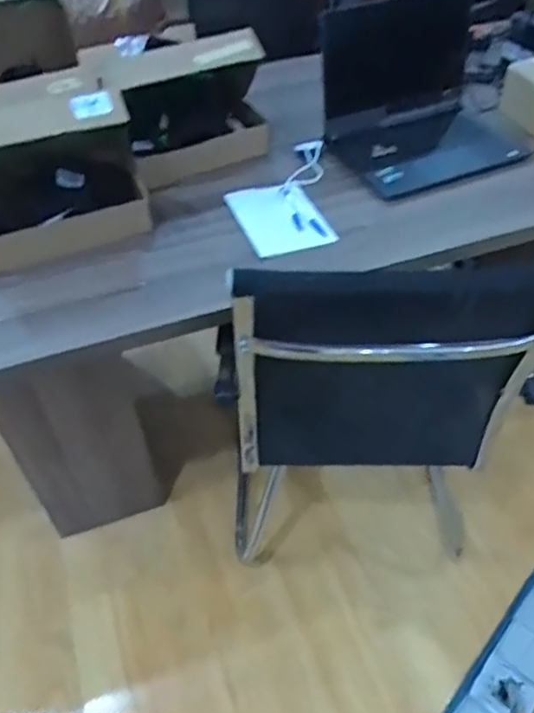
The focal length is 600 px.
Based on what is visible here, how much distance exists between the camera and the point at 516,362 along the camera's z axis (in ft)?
2.946

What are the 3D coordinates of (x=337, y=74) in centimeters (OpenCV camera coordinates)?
(13.7, -55.0, 119.5)

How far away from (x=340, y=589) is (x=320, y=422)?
23.72 inches

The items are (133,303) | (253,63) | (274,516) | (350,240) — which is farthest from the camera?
(274,516)

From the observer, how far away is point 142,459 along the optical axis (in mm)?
1421

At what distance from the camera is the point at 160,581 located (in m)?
1.393

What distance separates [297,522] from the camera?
1.547m

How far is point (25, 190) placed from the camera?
1083 millimetres

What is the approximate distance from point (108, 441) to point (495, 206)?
0.916 m

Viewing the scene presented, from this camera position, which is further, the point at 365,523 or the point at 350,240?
the point at 365,523

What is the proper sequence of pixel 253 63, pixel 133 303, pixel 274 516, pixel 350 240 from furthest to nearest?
pixel 274 516, pixel 253 63, pixel 350 240, pixel 133 303

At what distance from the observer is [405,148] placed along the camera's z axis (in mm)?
1230

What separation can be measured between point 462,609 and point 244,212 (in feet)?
3.395

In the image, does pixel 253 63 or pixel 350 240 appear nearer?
pixel 350 240

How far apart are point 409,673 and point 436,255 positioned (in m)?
0.854

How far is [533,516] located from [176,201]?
116.1cm

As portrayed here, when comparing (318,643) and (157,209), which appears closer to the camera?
(157,209)

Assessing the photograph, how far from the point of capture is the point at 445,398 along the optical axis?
1.005 metres

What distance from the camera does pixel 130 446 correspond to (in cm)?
137.3

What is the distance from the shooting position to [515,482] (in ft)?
5.123

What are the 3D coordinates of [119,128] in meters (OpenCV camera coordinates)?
(-0.249, -0.386, 1.029)

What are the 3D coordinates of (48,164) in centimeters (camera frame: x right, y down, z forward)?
(-37.5, -32.8, 103.8)

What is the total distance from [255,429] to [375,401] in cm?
21.4
